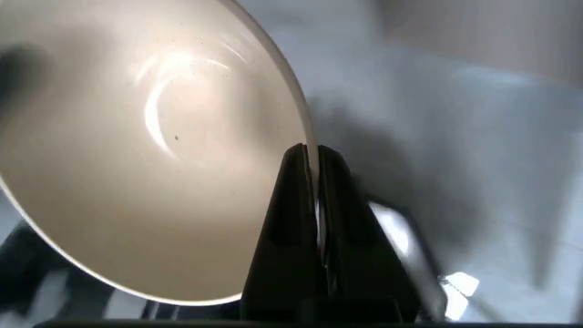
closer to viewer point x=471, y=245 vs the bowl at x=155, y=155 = The bowl at x=155, y=155
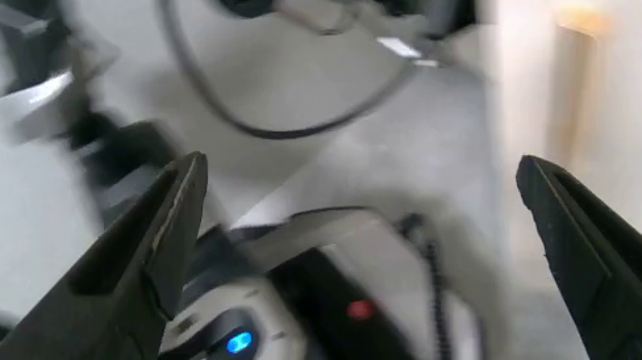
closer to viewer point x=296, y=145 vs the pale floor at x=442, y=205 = The pale floor at x=442, y=205
